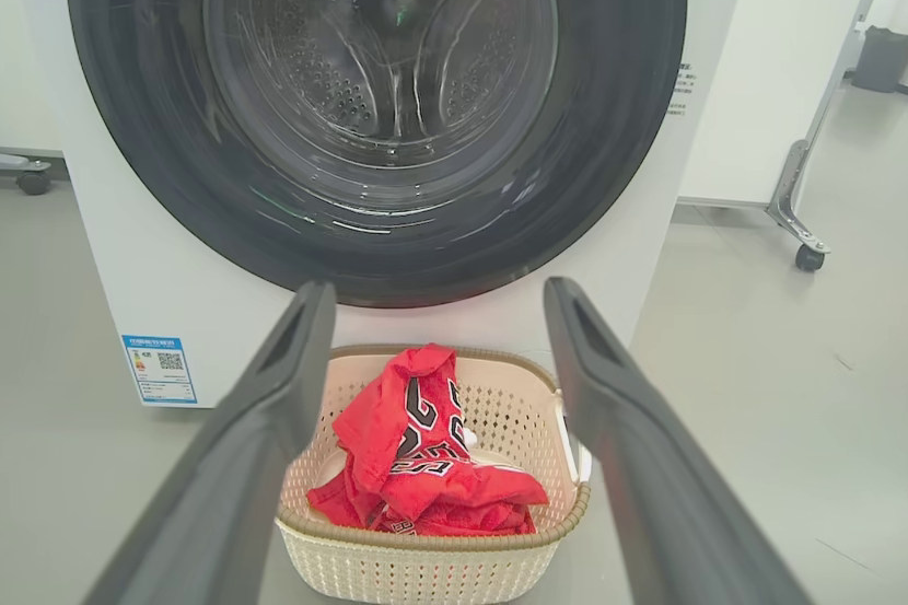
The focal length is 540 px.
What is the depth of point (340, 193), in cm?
50.5
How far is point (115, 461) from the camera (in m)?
0.563
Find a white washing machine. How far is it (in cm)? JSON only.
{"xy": [377, 12], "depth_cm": 45.7}
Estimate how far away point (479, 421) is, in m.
0.566
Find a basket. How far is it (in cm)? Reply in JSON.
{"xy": [363, 565], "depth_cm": 39.4}
